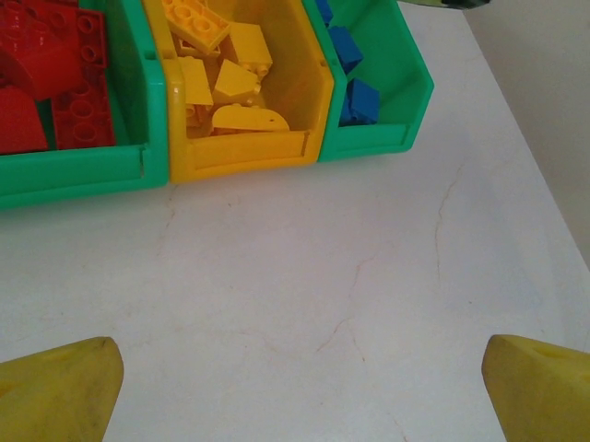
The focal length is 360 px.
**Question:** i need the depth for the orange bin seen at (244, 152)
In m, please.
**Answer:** 0.253

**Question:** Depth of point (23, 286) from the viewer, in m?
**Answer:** 0.202

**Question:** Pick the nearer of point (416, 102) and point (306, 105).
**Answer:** point (306, 105)

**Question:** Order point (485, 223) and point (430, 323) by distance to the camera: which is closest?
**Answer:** point (430, 323)

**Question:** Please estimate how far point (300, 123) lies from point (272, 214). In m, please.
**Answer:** 0.076

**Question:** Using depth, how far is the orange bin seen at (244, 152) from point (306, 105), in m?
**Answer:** 0.065

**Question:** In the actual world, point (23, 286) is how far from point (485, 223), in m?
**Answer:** 0.453

